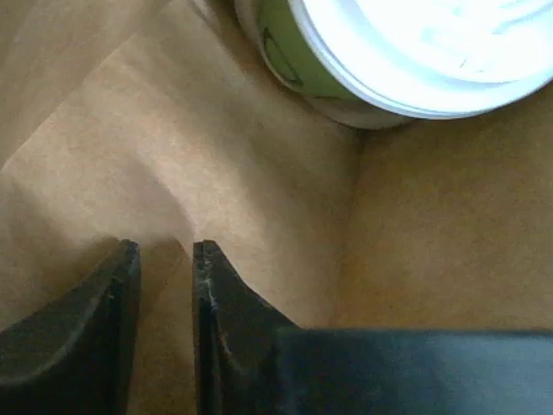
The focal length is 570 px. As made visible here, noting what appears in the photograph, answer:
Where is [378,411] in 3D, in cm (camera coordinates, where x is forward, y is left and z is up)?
(3.3, -0.5, -1.1)

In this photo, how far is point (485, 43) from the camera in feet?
0.462

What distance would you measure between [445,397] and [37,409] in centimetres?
4.1

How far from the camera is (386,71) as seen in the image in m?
0.143

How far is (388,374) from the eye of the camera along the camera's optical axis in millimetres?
34

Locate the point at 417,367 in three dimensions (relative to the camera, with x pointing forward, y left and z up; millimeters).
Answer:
(35, -8, -9)

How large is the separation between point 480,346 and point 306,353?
10mm

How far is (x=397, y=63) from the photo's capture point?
14.3 centimetres

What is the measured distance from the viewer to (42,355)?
0.234 feet

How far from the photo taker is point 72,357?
73 millimetres

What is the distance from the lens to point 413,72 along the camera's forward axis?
144 millimetres

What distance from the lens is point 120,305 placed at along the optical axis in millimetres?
119

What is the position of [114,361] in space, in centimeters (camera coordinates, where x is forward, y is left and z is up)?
(11.3, 3.3, -3.1)

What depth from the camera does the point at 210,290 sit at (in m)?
0.107
